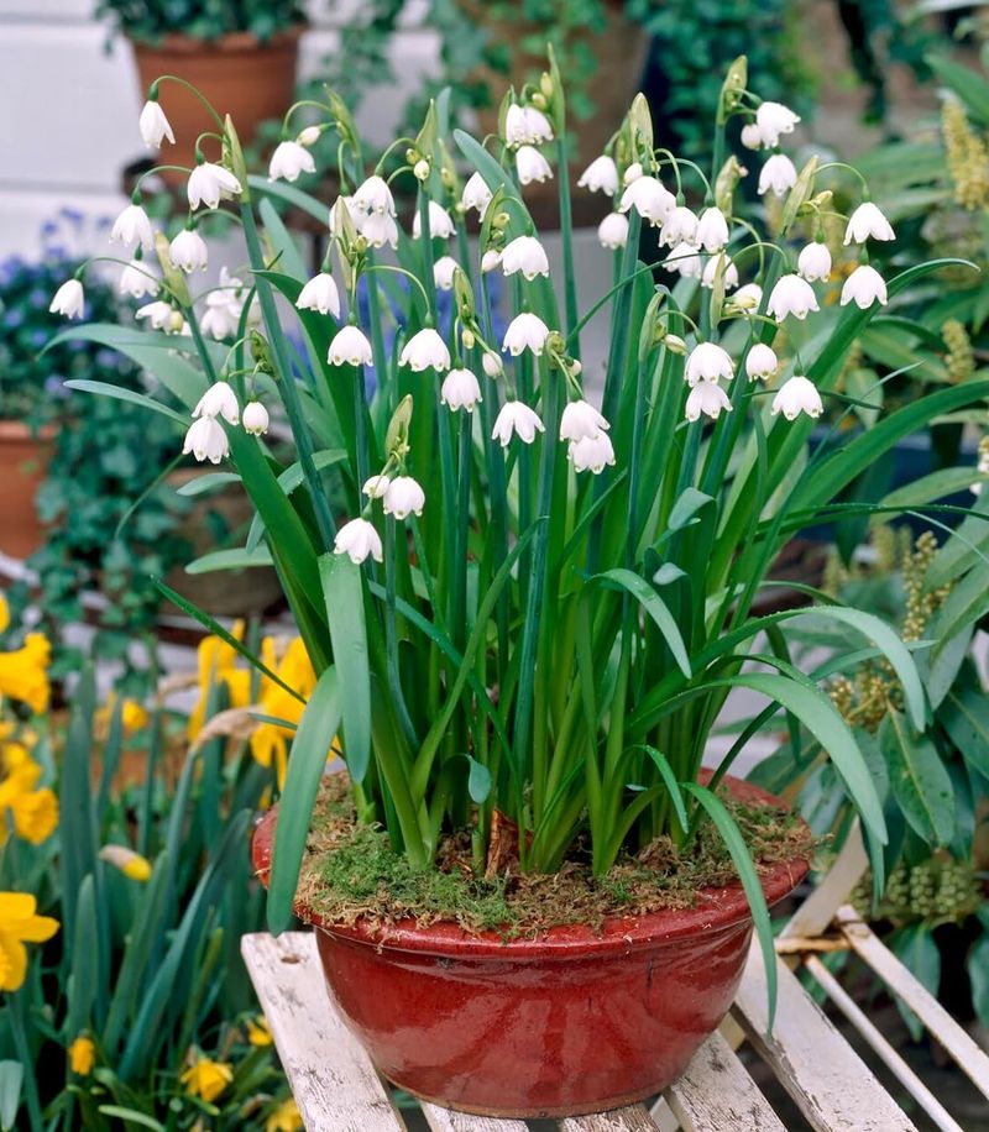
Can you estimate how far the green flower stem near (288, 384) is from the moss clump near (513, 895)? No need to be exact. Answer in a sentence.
From the moss clump near (513, 895) to the green flower stem near (288, 384) it is 0.3 m.
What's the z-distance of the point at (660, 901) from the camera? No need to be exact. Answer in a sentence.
The estimated depth of the point at (660, 901) from the camera is 1.3 m.
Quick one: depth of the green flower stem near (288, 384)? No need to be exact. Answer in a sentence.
The camera is separated from the green flower stem near (288, 384) by 1.3 m.
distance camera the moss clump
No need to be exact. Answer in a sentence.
Looking through the camera, the moss clump is about 1.3 m away.
